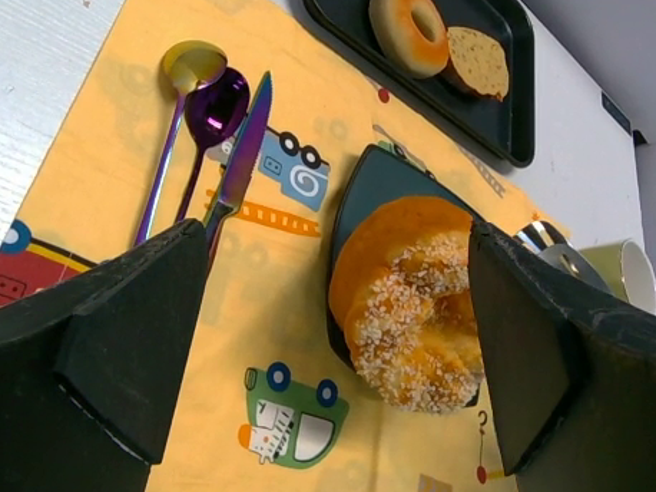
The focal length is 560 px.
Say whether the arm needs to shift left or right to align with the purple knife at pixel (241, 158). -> Left.
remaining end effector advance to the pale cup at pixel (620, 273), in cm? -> 17.1 cm.
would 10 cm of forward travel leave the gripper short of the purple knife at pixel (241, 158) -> Yes.
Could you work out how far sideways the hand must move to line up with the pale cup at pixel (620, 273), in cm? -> 24.6 cm right.
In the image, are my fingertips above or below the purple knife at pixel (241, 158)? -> Below.
